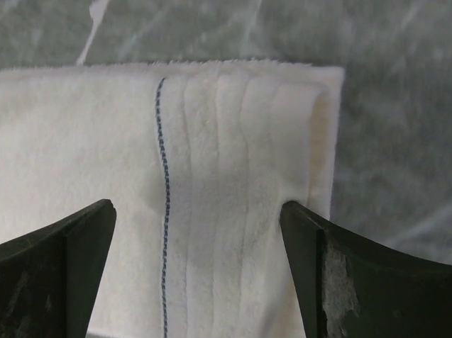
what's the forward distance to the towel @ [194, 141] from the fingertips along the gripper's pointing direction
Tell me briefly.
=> 2.7 centimeters forward.
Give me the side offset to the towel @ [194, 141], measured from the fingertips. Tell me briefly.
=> Maybe 0.2 centimeters to the left.
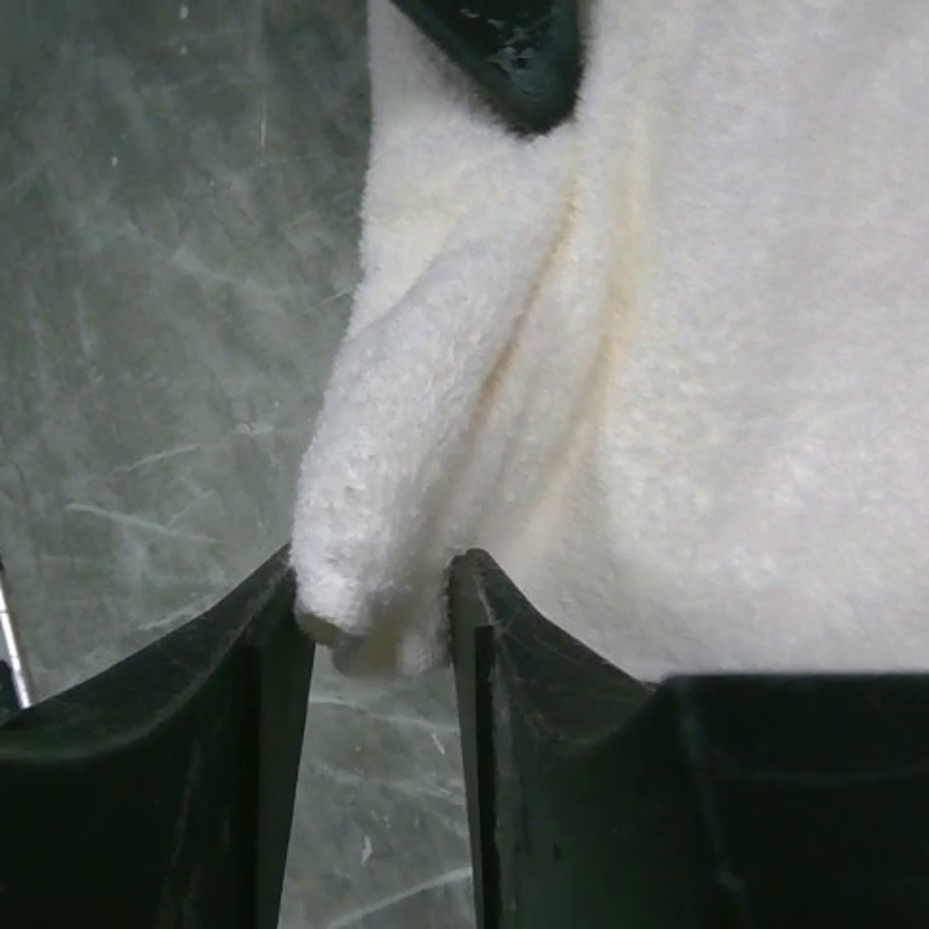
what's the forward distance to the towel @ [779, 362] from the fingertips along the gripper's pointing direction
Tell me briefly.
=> 2.2 centimeters forward.
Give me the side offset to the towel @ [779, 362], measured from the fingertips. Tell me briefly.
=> Maybe 6.7 centimeters to the right.
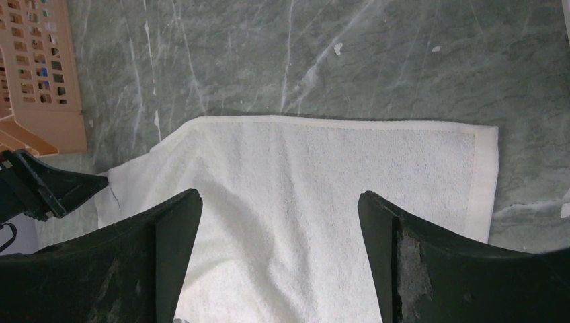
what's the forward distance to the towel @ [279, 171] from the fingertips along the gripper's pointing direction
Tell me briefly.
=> 9.7 centimeters forward.
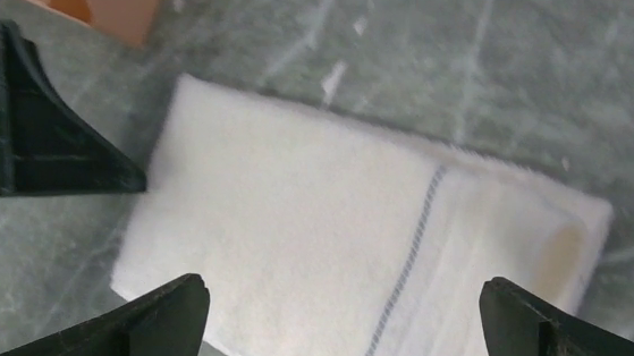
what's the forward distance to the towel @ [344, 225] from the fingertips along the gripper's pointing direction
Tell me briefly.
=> 9.4 centimeters forward.
